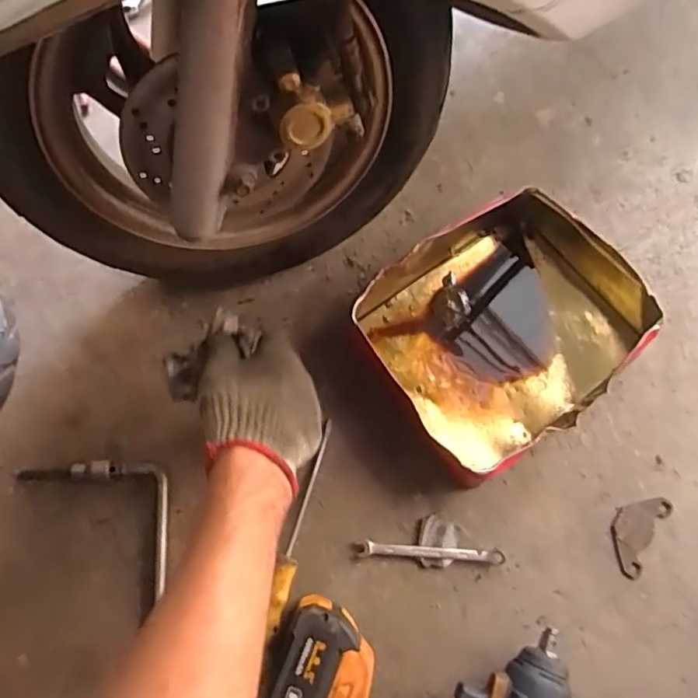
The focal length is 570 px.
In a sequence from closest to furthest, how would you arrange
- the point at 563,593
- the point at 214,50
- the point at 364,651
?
the point at 214,50, the point at 364,651, the point at 563,593

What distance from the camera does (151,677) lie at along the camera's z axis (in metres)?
0.262

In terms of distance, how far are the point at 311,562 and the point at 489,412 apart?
0.760 feet

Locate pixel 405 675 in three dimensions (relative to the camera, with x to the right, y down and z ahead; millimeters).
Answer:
(51, 298, 516)

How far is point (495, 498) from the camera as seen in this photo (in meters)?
0.566

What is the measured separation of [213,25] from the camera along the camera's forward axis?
32.0cm

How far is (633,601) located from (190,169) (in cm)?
55.2

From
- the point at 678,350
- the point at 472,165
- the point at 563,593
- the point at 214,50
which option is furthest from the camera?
the point at 472,165

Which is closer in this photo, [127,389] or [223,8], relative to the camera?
[223,8]

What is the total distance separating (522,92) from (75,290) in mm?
599

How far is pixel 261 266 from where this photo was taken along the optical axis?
59.9 cm

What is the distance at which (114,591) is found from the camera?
1.695ft

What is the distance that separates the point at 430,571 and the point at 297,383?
254 mm

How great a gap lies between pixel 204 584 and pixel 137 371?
0.342 meters

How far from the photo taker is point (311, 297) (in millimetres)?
626

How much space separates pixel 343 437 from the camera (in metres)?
0.581

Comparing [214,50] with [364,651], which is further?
[364,651]

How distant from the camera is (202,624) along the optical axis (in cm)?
27.9

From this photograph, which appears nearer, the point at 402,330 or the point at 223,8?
the point at 223,8

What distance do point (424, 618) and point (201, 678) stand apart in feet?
1.053

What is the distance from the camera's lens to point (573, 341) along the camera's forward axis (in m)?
0.620

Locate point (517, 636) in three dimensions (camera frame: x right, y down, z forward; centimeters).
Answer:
(15.6, 26.6, 52.6)

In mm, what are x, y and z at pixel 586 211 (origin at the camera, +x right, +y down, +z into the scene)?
(283, -163, 675)
